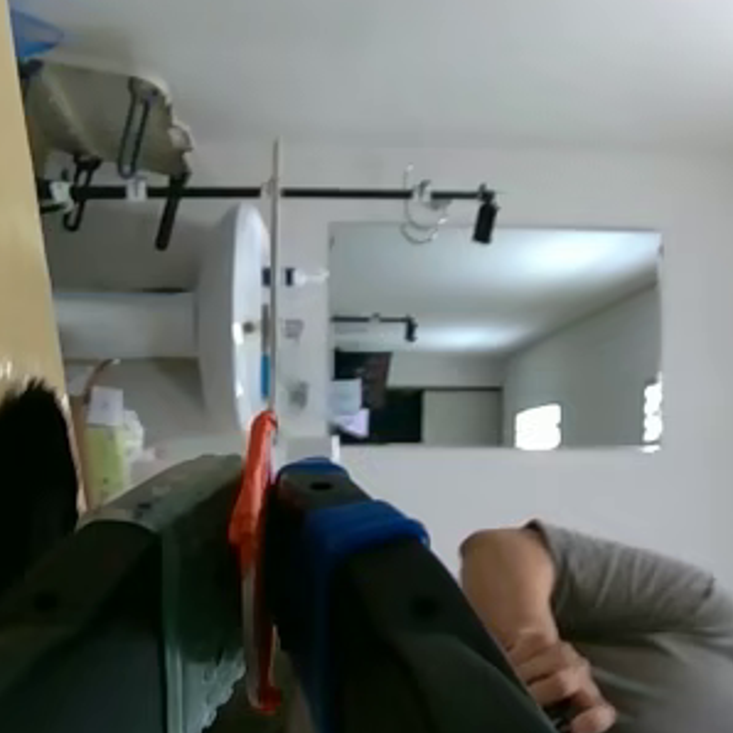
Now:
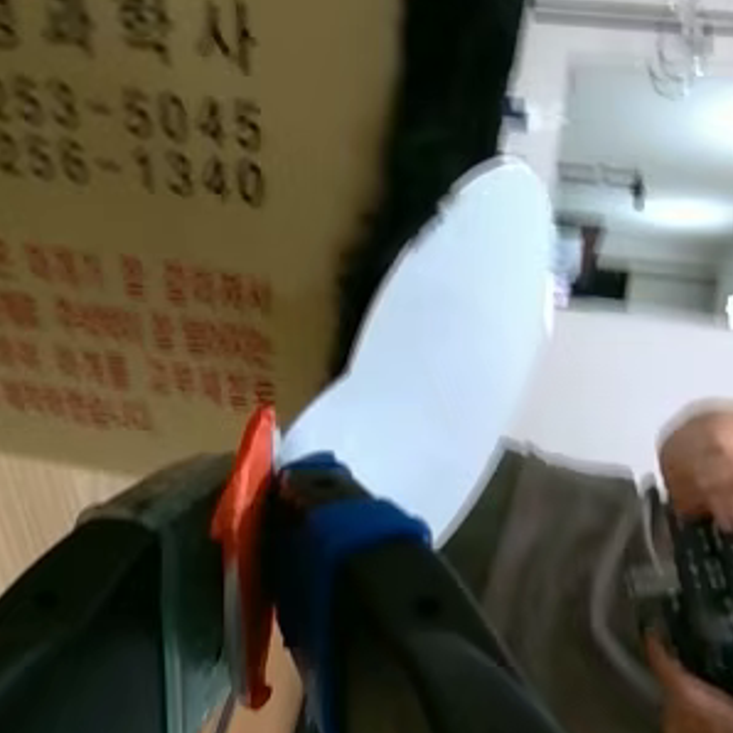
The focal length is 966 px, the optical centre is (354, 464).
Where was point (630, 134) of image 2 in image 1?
[398, 275]
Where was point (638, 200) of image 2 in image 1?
[412, 335]
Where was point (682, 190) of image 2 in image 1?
[454, 318]
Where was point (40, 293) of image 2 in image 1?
out of view
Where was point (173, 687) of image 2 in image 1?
on the gripper
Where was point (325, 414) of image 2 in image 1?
out of view
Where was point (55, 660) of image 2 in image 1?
on the gripper
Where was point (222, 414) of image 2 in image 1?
out of view
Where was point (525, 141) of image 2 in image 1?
[300, 298]
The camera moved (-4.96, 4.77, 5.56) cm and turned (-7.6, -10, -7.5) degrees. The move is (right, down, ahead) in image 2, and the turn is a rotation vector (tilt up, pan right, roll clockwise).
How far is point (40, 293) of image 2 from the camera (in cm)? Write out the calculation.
In image 1: out of view, so can't triangulate
Depth ≈ 14.7 cm
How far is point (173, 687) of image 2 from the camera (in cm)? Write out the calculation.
In image 1: it moves with the camera, so can't triangulate
Depth ≈ 10.2 cm
